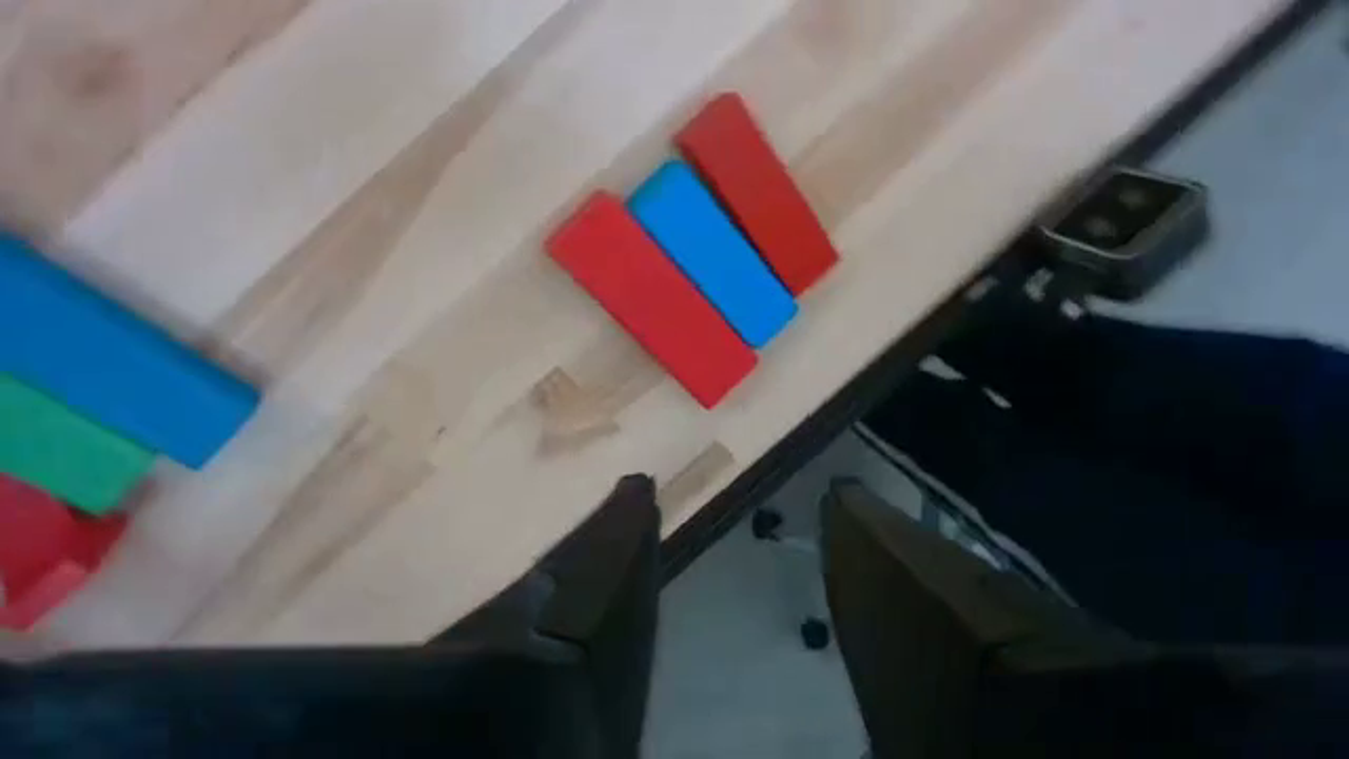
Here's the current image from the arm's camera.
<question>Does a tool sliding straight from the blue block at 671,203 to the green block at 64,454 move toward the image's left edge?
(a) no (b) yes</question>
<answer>b</answer>
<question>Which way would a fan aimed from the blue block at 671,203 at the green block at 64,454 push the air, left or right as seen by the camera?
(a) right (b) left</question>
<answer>b</answer>
